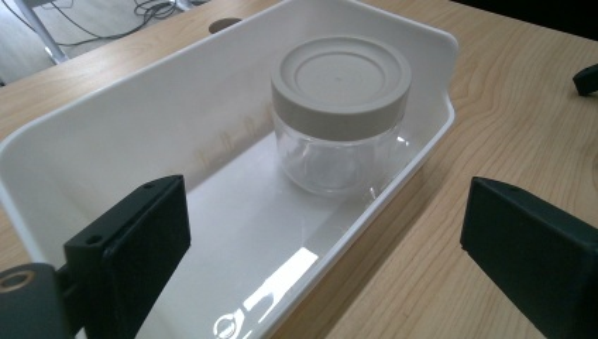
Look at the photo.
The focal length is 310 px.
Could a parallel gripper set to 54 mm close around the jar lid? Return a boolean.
false

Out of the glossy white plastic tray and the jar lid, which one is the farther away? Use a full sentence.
Of the two, the glossy white plastic tray and the jar lid, the farther is the glossy white plastic tray.

